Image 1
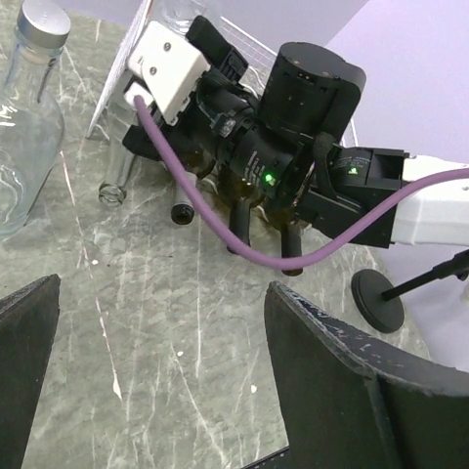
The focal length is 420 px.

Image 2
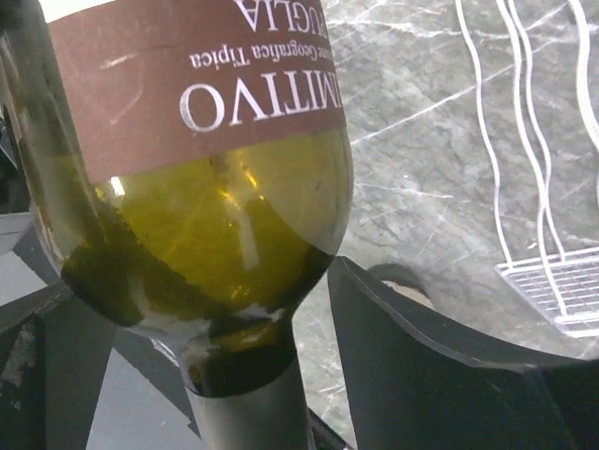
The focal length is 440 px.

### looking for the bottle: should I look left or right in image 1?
left

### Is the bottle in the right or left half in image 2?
left

